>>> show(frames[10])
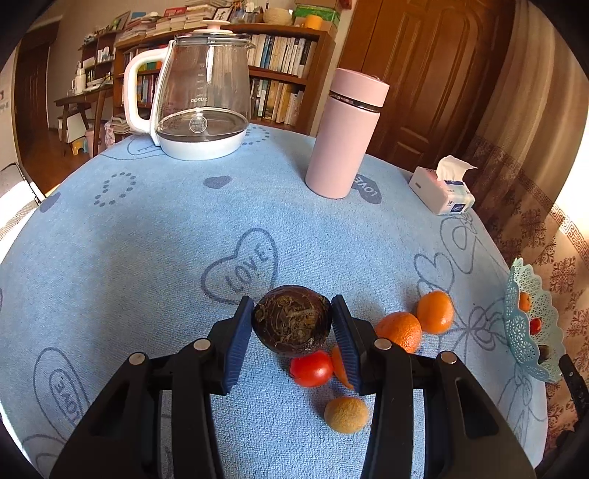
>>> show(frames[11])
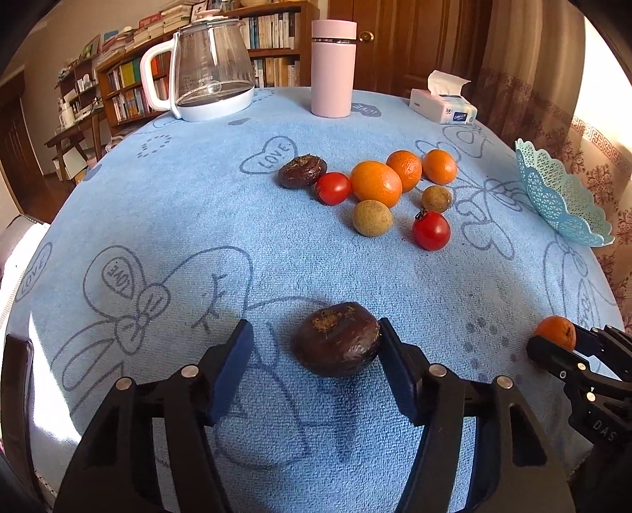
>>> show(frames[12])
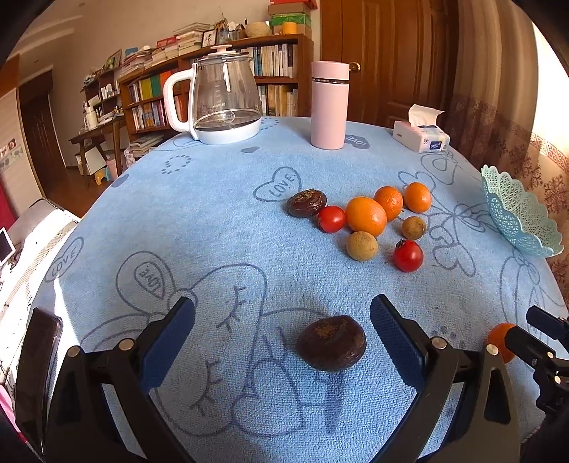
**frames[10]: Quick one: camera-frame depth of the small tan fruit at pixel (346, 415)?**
Roughly 10.2 cm

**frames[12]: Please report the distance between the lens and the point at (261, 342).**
Roughly 13.7 cm

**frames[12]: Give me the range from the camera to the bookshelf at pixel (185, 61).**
Roughly 99.2 cm

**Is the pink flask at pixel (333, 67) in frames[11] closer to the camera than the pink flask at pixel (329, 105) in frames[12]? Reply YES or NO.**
YES

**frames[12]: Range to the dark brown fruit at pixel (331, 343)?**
Roughly 11.1 cm

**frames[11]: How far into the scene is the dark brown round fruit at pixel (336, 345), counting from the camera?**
Roughly 9.6 cm

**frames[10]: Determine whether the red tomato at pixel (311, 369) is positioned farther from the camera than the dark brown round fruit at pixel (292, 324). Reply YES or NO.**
YES

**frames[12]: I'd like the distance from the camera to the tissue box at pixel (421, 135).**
Roughly 35.9 cm

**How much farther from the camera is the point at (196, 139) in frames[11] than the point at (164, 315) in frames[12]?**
12.3 cm

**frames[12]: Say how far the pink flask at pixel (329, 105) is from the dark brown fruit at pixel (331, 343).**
Roughly 34.8 cm

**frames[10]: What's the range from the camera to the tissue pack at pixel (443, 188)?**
Roughly 31.7 cm

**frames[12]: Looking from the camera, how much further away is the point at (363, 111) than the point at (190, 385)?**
Roughly 100.6 cm

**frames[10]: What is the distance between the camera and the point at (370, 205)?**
Roughly 29.9 cm

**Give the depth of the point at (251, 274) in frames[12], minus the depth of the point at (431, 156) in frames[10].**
-84.9 cm

